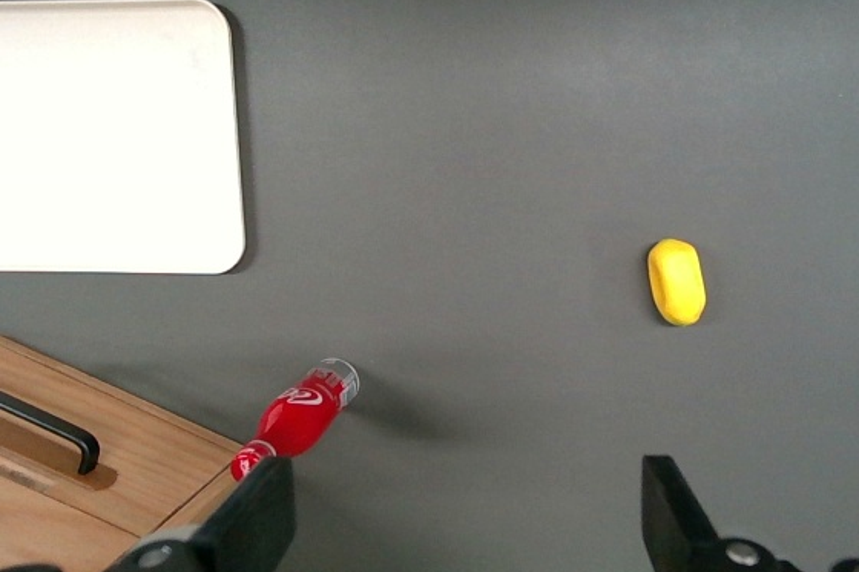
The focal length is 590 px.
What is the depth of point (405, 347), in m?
0.61
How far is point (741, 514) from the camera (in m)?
0.62
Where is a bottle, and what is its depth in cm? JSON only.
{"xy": [304, 410], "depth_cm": 51.7}
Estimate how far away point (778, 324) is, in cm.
58.3
